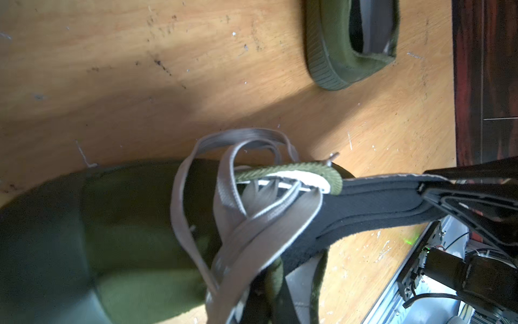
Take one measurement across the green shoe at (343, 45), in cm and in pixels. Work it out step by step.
Real span: about 8.7 cm
Edges: (306, 45), (396, 45)
Span in the image = 396 - 306 = 90 px
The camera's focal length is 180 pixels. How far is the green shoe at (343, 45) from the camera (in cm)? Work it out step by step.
Depth = focal length * real span / span in the image = 180 * 8.7 / 90 = 17.4 cm
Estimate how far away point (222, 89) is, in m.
0.17
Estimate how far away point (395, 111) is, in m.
0.32
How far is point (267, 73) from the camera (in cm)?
18.6
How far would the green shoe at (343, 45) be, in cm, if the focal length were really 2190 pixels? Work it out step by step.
Depth = focal length * real span / span in the image = 2190 * 8.7 / 90 = 211.7 cm
